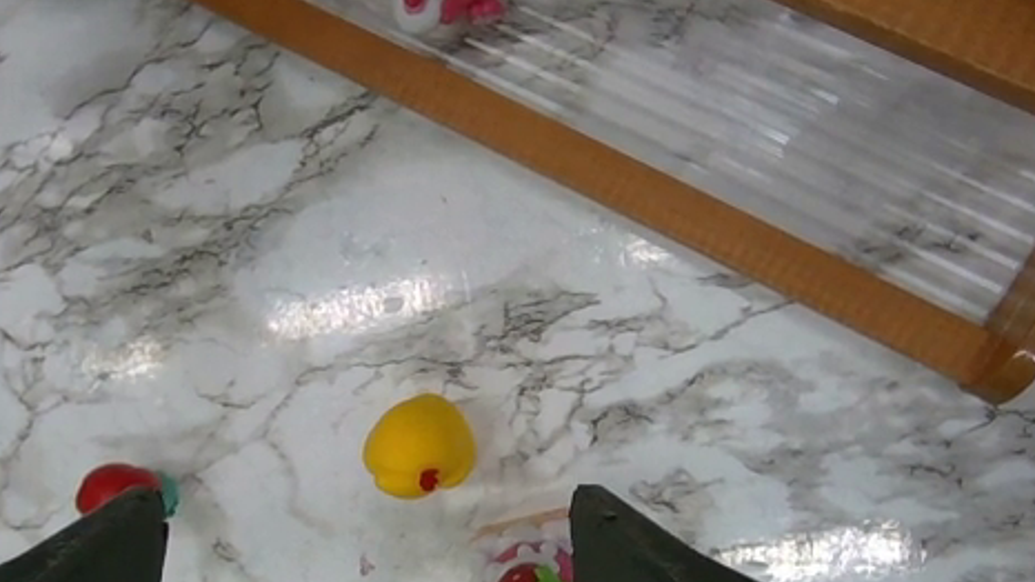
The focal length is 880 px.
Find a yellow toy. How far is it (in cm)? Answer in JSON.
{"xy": [420, 449], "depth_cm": 32.9}
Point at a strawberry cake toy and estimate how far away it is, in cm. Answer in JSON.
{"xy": [529, 567], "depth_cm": 30.9}
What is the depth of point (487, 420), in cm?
37.5
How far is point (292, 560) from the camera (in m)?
0.401
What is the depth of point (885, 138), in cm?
33.0
